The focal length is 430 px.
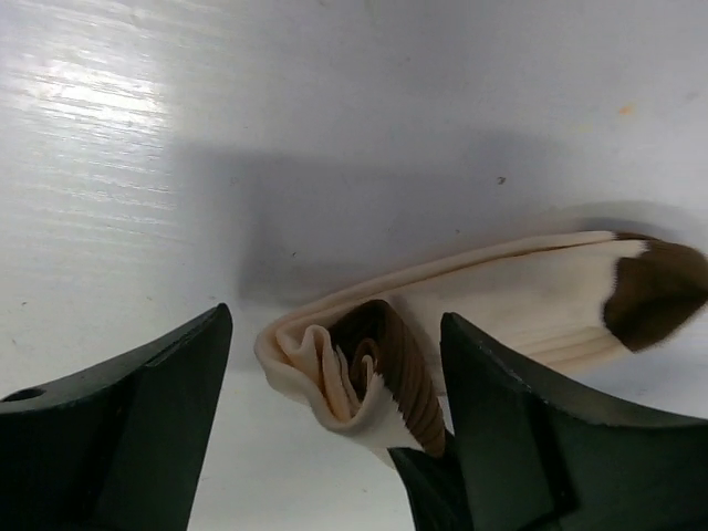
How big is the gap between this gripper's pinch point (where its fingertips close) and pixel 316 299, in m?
0.02

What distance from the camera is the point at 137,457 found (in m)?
0.09

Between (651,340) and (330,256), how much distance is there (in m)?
0.14

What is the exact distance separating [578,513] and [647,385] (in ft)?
0.69

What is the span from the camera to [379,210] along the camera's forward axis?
0.484 ft

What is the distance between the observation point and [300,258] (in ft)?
0.51

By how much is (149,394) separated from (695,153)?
18.4 cm

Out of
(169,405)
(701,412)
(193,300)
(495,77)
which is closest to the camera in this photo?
(169,405)

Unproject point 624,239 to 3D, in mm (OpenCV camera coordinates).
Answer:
(102, -11, 161)

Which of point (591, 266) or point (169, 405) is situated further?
point (591, 266)

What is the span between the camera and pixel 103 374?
87 millimetres

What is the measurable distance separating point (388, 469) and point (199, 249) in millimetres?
175

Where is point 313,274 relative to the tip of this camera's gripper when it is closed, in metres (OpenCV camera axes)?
(-0.008, -0.015, 0.011)

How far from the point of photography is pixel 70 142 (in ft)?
0.40

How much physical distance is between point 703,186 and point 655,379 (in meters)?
0.12

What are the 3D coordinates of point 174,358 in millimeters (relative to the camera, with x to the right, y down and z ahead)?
(-42, 22, 102)

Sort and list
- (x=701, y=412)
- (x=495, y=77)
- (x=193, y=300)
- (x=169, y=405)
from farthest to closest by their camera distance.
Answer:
(x=701, y=412) > (x=193, y=300) > (x=495, y=77) > (x=169, y=405)

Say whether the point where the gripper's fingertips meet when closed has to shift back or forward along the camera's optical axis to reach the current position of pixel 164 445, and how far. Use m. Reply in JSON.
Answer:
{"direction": "back", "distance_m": 0.051}

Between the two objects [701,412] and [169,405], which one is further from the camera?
[701,412]

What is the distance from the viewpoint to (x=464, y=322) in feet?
0.43

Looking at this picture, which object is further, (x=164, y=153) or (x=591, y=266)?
(x=591, y=266)

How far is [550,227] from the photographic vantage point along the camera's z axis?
6.27 inches

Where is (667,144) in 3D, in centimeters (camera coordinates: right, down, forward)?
(10.7, -4.2, 14.5)

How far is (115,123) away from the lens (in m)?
0.12

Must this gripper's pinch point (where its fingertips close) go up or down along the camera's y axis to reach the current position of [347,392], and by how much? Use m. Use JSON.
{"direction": "down", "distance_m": 0.027}

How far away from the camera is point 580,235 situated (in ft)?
0.52
